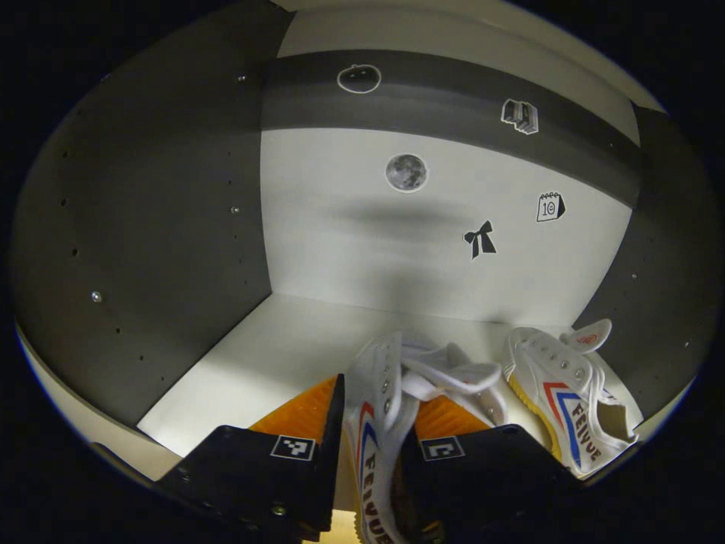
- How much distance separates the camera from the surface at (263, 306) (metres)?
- Its depth is about 0.286 m.
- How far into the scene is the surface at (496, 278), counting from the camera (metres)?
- 0.256 m, roughly.
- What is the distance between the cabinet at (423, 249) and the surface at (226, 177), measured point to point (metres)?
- My estimate is 0.215 m.
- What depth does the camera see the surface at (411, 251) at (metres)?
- About 0.257 m.
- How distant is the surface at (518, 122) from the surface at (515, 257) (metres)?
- I'd say 0.169 m.
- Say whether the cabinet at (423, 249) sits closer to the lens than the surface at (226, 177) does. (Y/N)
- N
